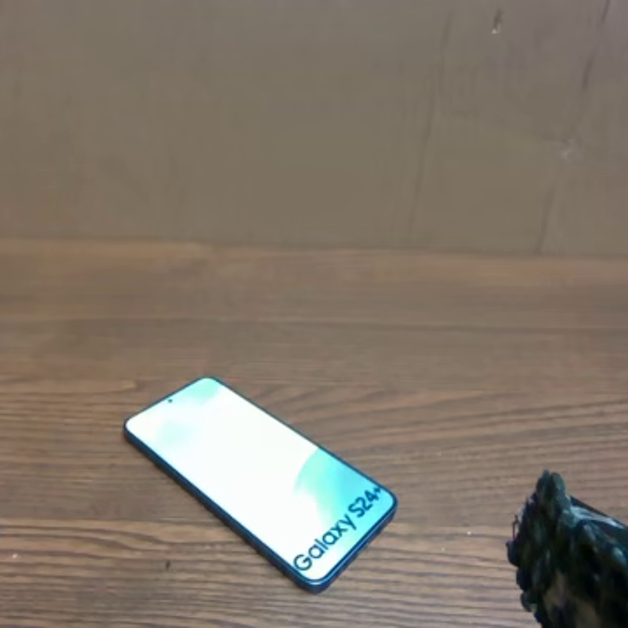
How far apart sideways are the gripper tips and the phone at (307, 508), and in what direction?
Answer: 2.5 centimetres right to line up with the phone at (307, 508).
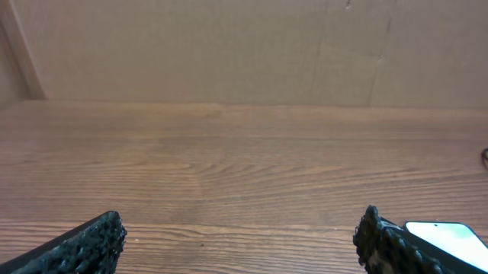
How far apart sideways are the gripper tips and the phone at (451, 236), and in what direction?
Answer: 23.6 centimetres right to line up with the phone at (451, 236).
